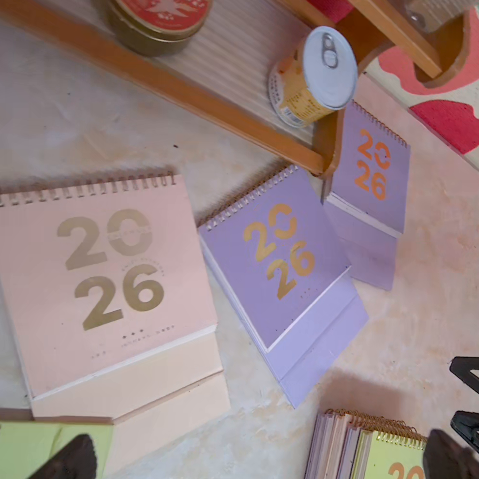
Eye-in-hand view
> if the lilac cover at column 272, row 314 stays where it is, does the gripper have to go left to line up with it? Format: JSON
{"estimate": false}
> Which way, right or left, must a person slide the lilac calendar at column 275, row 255 in this image to put it in line with the gripper? Format: JSON
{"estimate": "left"}
